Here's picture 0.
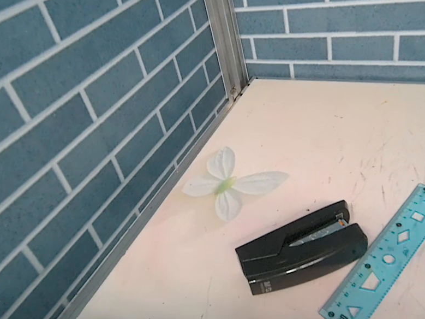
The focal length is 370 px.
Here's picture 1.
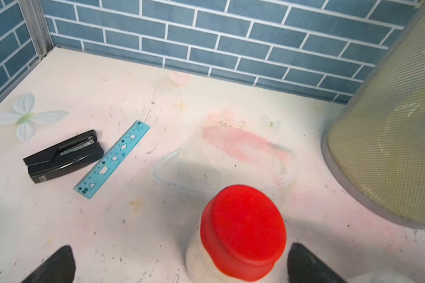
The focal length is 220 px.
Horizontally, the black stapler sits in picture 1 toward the left.
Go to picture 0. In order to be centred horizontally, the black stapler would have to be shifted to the left.
